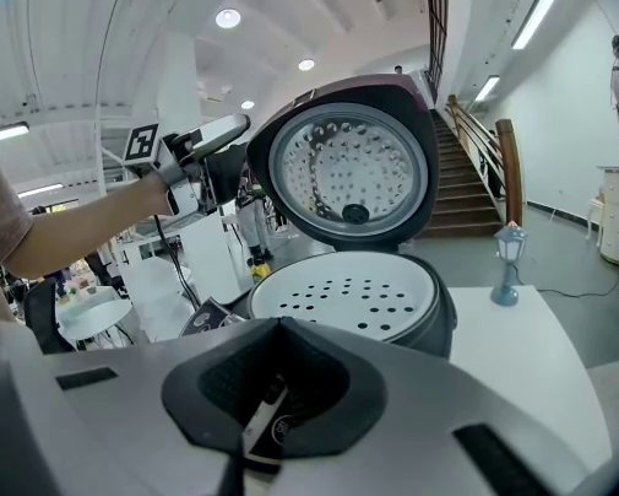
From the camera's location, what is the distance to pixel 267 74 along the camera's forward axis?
5.082 m

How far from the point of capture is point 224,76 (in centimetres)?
436.7

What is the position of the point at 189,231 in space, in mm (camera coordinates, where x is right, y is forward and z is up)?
(-793, 1070, 98)

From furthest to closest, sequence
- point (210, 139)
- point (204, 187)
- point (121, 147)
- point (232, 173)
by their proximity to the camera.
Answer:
point (121, 147) > point (232, 173) > point (204, 187) > point (210, 139)

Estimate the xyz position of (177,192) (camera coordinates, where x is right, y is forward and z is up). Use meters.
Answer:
(-0.169, 0.195, 0.070)

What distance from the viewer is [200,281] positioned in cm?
116.5

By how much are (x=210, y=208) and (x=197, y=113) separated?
1.290 metres

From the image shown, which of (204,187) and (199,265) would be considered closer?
(204,187)

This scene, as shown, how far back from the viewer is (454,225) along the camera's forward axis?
212.4 centimetres

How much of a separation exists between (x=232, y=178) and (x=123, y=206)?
0.173 meters

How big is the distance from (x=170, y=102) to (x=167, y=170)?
1335 mm

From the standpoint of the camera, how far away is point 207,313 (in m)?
0.170

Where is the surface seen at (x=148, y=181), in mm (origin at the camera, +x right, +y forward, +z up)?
(-214, 183, 86)

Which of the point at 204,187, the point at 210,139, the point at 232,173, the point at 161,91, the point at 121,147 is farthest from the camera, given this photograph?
the point at 121,147

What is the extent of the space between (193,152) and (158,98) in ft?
4.879

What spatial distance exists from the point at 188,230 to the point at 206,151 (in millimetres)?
1107

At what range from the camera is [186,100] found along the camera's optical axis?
0.885m

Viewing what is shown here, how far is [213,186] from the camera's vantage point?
10.00 inches

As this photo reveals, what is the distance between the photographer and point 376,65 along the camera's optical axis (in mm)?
4484

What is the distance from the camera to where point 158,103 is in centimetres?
84.0

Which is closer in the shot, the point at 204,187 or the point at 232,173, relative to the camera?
the point at 204,187

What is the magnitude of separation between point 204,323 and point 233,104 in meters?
8.853

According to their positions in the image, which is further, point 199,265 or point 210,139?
point 199,265
